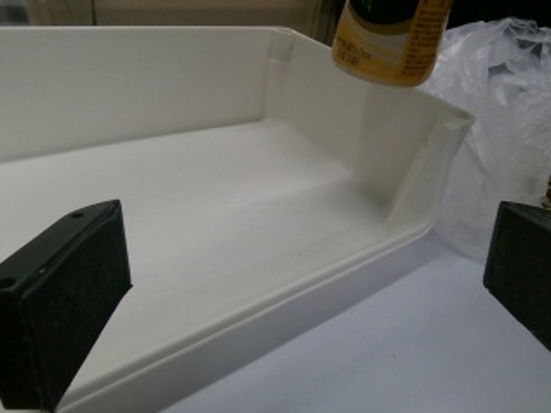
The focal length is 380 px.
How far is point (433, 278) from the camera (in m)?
0.223
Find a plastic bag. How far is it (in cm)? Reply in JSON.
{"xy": [517, 73], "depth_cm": 29.8}
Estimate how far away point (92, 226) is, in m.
0.080
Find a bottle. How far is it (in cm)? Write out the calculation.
Position in the image: (388, 30)
Endpoints: (334, 43), (438, 43)
Size in pixels = 438 − 334 = 104 px
Physical size ≈ 5.7 cm
Depth = focal length × physical size ÷ size in pixels = 380 × 5.7 ÷ 104 = 20.8 cm
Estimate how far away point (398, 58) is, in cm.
20.6
